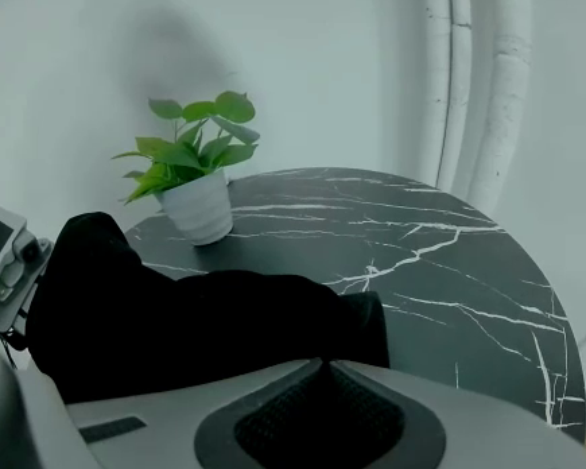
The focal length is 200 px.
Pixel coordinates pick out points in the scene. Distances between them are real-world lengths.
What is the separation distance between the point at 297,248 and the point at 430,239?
0.172 m

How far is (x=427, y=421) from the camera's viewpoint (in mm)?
40

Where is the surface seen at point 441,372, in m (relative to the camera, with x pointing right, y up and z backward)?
(0.102, -0.095, -0.098)

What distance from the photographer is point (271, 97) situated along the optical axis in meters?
0.553

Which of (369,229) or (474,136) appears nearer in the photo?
(369,229)

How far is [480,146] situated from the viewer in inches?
14.17

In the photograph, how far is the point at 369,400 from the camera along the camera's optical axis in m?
0.064

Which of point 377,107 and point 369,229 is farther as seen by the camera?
point 377,107

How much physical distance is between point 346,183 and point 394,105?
571mm

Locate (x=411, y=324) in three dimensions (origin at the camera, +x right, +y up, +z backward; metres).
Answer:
(0.096, -0.072, -0.137)

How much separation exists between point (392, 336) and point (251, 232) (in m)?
0.244

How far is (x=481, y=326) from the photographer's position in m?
0.114

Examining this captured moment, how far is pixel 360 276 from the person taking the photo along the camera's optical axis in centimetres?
19.5

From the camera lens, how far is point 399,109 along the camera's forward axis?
0.703 meters

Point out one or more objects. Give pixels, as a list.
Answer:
- bag (166, 320)

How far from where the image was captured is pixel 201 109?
250mm

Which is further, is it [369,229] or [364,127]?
[364,127]

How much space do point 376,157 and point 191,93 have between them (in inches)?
26.52
